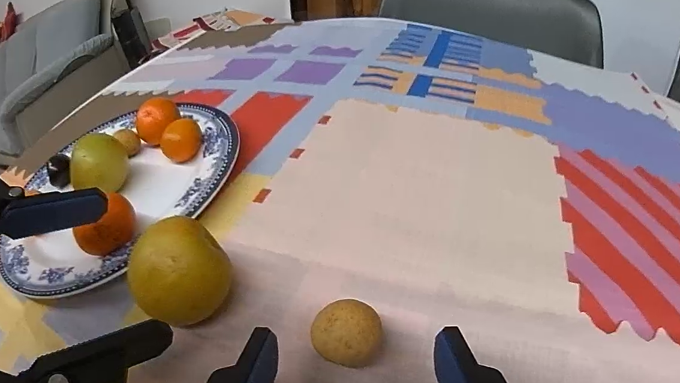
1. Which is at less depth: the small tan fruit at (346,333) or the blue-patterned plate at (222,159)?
The small tan fruit is closer.
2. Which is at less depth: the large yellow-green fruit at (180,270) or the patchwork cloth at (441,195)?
The large yellow-green fruit is closer.
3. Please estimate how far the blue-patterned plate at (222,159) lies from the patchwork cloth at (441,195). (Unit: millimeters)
The distance is about 144 millimeters.
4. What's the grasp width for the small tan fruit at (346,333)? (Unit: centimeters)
About 2.9 centimeters across.
